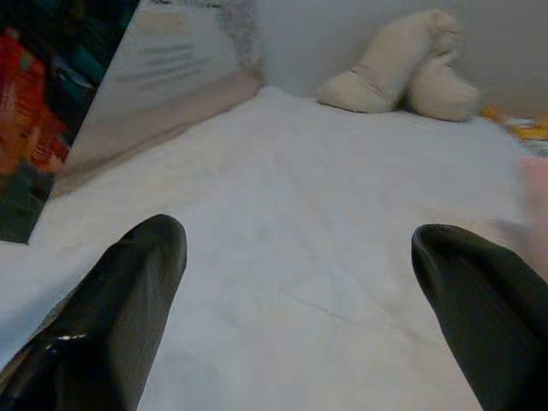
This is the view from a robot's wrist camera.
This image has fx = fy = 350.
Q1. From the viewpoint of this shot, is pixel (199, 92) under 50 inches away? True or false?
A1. true

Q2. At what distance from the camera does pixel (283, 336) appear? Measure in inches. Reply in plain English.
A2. Close to 11 inches.

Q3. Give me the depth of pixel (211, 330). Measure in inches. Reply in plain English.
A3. 11 inches.

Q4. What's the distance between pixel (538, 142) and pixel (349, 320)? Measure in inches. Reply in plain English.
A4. It's about 34 inches.

